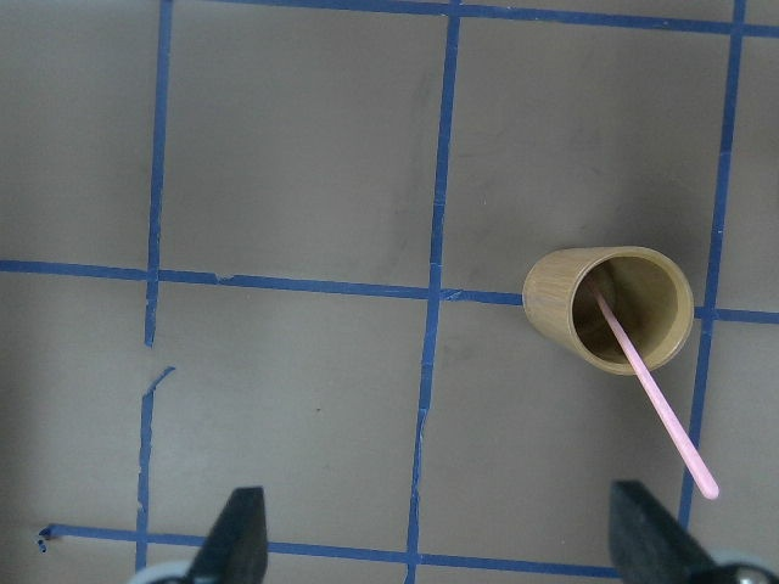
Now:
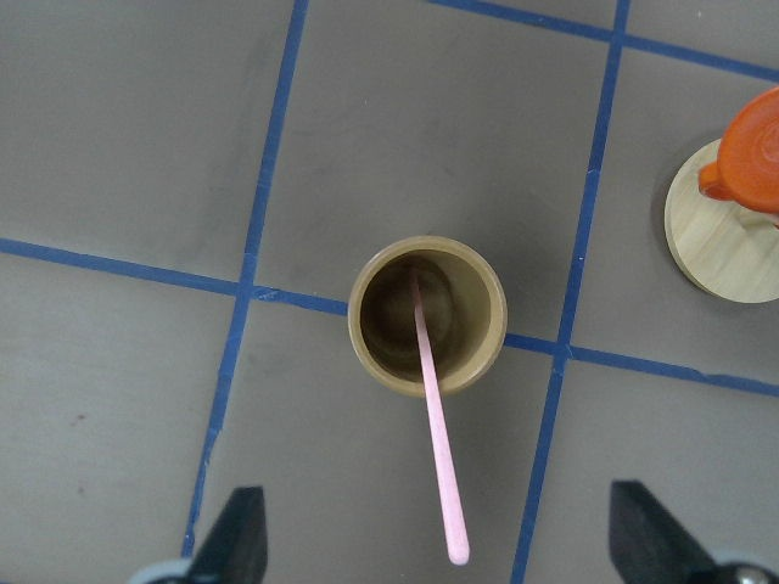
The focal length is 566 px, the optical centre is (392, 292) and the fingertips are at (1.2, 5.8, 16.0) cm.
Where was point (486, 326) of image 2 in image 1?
[671, 311]
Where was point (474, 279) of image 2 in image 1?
[657, 273]
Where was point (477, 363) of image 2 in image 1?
[671, 342]
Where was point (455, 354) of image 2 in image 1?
[639, 333]
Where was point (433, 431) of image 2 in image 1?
[655, 401]
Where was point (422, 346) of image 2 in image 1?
[617, 331]
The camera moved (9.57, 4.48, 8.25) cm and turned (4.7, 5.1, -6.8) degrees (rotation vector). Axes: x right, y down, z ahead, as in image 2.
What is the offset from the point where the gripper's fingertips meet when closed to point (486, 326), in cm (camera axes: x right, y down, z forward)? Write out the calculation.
In image 1: (671, 311)
Lens distortion: small
Corrected for the turn = (671, 311) rotated by (-4.7, -5.1, 6.8) degrees = (606, 385)
Disparity in x = 606 - 486 = 120 px
Pixels from centre = 606 - 392 = 214 px
Depth = (focal length * move right - pixels from centre * move ahead) / disparity = (566 * 9.57 - 214 * 8.25) / 120 = (5416.62 - 1765.5) / 120 = 3651.12 / 120 = 30.4 cm
Right of the camera = (x - centre x) * depth / focal length = (486 - 392) * 30.4 / 566 = 5.0 cm
Down from the camera = (y - centre y) * depth / focal length = (326 - 292) * 30.4 / 566 = 1.8 cm
Offset = (right, down, depth) - fingertips = (5.0, 1.8, 30.4) - (1.2, 5.8, 16.0) = (3.8, -4.0, 14.4) cm
Would closing now pinch that exact spot? no
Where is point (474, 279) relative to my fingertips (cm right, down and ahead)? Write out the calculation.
In image 1: (657, 273)
Lens distortion: small
Corrected for the turn = (657, 273) rotated by (-4.7, -5.1, 6.8) degrees = (596, 347)
Disparity in x = 596 - 474 = 122 px
Pixels from centre = 596 - 392 = 204 px
Depth = (focal length * move right - pixels from centre * move ahead) / disparity = (566 * 9.57 - 204 * 8.25) / 122 = (5416.62 - 1683) / 122 = 3733.62 / 122 = 30.6 cm
Right of the camera = (x - centre x) * depth / focal length = (474 - 392) * 30.6 / 566 = 4.4 cm
Down from the camera = (y - centre y) * depth / focal length = (279 - 292) * 30.6 / 566 = -0.7 cm
Offset = (right, down, depth) - fingertips = (4.4, -0.7, 30.6) - (1.2, 5.8, 16.0) = (3.2, -6.5, 14.6) cm
Would closing now pinch that exact spot? no
